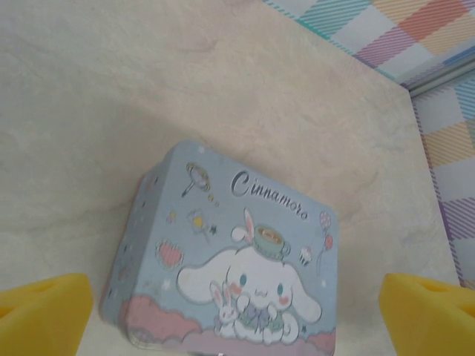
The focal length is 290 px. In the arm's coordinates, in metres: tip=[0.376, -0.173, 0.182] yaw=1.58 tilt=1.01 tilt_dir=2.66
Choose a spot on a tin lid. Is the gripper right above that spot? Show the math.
Tin lid: pixel (237, 253)
Where the gripper would land: (138, 293)
Gap right in the image ~ 0.066 m
Gap up in the image ~ 0.026 m
Image right, in the arm's axes = (cos(yaw), sin(yaw)) = (cos(1.58), sin(1.58)) = (-0.009, 1.000)
Image up, in the arm's axes = (-sin(yaw), cos(yaw)) = (-1.000, -0.009)
Move = gap right * image right + gap up * image up = 0.066 * (-0.009, 1.000) + 0.026 * (-1.000, -0.009) = (-0.027, 0.066) m
New position = tip + move = (0.376, -0.173) + (-0.027, 0.066) = (0.349, -0.107) m
Length of the move = sqrt((-0.027)**2 + 0.066**2) = 0.071 m
Lined up (within 0.02 m)? 0.071 >= 0.02, so no
